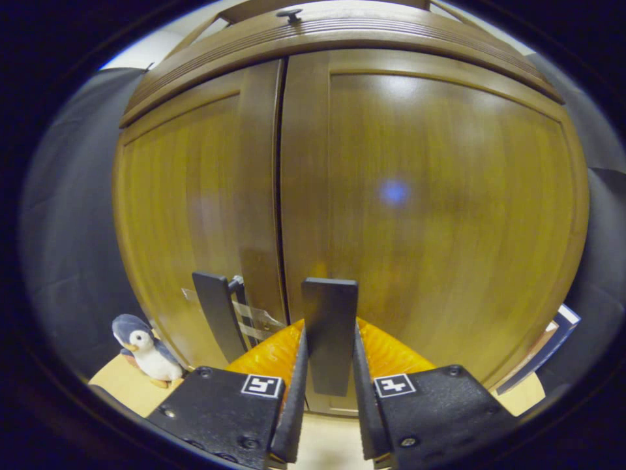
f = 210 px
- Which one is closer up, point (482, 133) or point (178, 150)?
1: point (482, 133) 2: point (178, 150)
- 1
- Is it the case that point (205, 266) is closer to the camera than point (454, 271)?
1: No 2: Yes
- 1
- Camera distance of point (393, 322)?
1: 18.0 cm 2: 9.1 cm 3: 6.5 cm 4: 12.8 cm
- 4
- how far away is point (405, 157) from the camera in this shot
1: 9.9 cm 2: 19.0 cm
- 1
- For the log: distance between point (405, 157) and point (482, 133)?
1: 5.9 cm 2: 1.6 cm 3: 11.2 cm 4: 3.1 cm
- 1
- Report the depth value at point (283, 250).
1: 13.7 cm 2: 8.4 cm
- 1
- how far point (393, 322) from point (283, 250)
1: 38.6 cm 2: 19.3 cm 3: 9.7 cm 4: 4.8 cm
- 3
